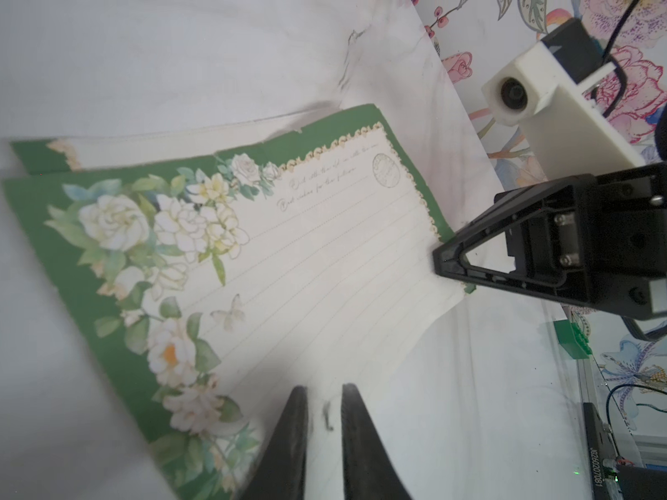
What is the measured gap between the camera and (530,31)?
450mm

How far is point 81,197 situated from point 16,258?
0.065 feet

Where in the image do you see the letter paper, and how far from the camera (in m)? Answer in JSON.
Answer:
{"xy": [320, 259], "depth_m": 0.126}

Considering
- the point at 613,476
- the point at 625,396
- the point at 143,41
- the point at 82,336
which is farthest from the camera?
the point at 625,396

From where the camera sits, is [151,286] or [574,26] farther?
[574,26]

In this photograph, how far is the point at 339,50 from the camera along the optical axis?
0.709 ft

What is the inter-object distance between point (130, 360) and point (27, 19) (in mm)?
99

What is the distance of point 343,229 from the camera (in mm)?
141

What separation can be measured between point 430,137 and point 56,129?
0.986 ft

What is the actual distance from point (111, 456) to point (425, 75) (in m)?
0.436

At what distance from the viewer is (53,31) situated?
0.272 ft

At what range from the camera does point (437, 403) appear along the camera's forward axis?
16.3 cm

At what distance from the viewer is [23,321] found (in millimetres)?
62

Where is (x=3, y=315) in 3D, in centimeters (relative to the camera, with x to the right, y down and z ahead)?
(-7.3, 1.4, 6.1)

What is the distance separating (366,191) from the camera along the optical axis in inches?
6.39

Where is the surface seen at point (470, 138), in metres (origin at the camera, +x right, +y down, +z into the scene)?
(0.211, -0.162, 0.434)

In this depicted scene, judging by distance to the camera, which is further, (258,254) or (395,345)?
(395,345)

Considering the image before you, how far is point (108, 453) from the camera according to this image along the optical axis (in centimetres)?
6.6
